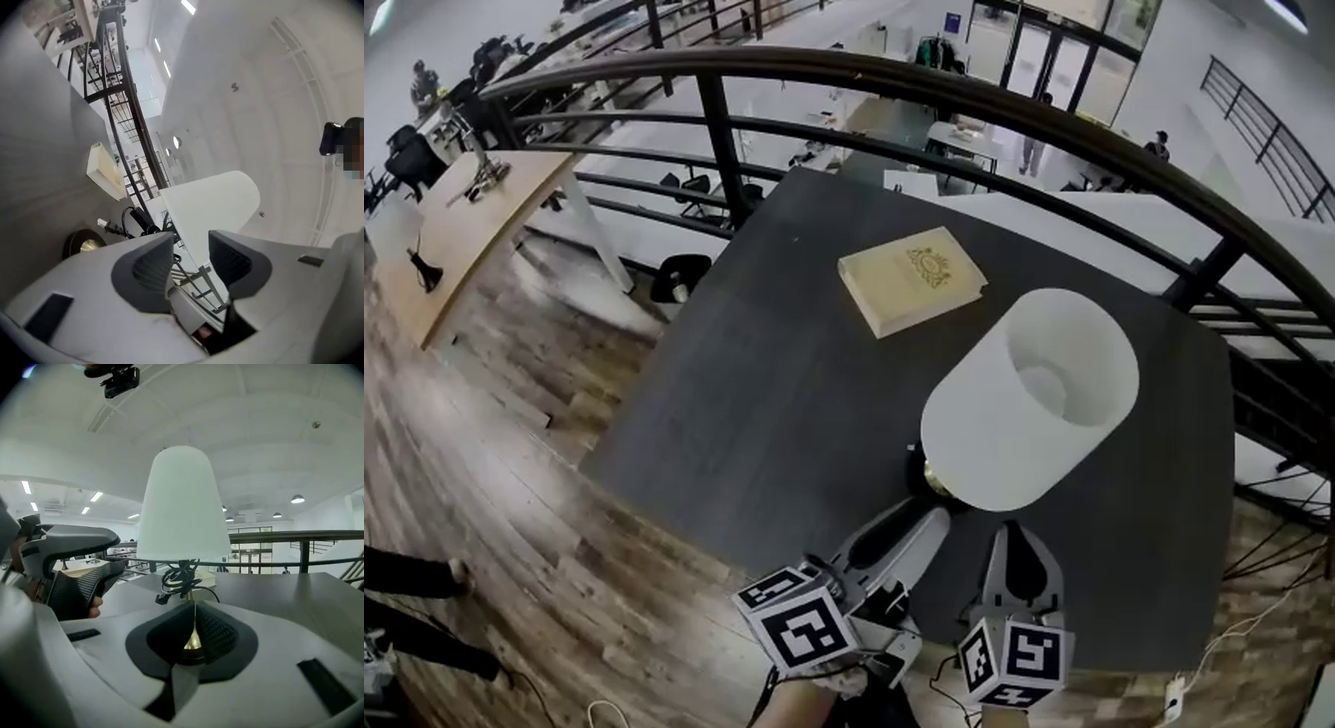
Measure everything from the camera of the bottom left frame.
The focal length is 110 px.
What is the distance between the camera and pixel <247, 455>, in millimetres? 2190
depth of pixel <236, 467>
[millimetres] 2719
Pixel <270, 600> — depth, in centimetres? 28.1
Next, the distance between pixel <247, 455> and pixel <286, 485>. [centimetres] 243.2
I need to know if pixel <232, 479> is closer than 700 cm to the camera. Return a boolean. True
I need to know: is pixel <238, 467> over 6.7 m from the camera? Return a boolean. False
